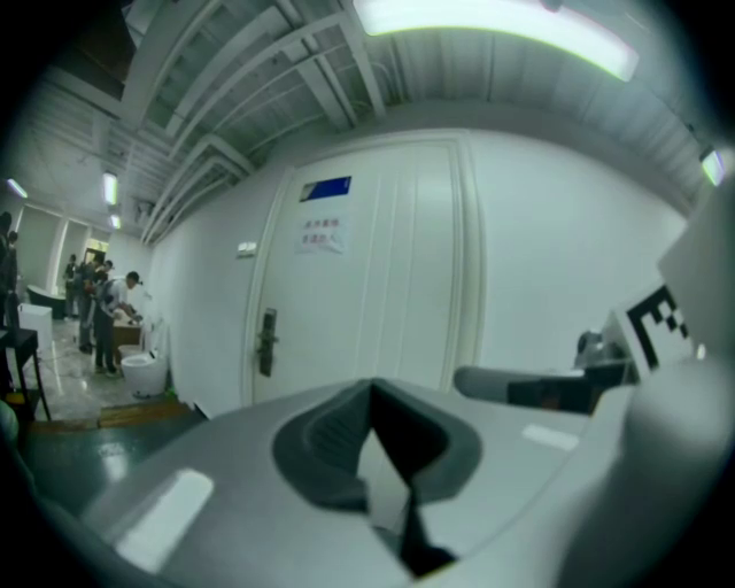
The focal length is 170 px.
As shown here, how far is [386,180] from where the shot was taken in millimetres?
707

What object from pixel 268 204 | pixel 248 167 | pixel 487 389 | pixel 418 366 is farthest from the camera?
pixel 248 167

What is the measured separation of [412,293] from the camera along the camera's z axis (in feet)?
2.003

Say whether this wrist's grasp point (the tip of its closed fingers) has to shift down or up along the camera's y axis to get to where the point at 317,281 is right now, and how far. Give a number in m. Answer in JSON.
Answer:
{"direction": "up", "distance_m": 0.104}

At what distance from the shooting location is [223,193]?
1266mm

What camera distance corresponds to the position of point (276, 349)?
0.758 metres

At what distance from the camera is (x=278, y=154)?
104.6 cm

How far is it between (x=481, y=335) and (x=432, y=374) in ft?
0.710

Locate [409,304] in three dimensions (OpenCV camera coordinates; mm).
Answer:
(146, 41, 609)

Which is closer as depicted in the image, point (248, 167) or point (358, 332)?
point (358, 332)

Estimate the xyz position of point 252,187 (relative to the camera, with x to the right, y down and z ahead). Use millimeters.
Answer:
(-908, -826, 1074)

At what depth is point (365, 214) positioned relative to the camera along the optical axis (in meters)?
0.710

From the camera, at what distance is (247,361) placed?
814mm

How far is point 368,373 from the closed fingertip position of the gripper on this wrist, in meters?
0.566

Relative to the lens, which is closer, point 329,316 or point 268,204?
point 329,316

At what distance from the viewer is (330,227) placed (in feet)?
2.464

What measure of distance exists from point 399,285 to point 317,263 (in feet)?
1.223

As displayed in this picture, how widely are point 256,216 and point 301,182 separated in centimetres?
39.3

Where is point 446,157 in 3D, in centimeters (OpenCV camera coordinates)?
(35.6, -62.6, 63.7)

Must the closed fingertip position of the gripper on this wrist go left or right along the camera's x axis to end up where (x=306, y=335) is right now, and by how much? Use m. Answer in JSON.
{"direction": "left", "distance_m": 0.280}

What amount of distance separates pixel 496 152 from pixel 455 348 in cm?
91.2

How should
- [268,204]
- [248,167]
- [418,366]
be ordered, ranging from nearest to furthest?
[418,366] → [268,204] → [248,167]

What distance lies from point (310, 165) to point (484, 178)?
3.047 ft

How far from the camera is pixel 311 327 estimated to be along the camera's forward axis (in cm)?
71.3

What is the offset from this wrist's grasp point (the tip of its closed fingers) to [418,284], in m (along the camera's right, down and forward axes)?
(0.172, -0.087, 0.499)

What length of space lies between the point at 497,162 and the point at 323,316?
1.047 meters

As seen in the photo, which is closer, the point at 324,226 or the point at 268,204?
the point at 324,226
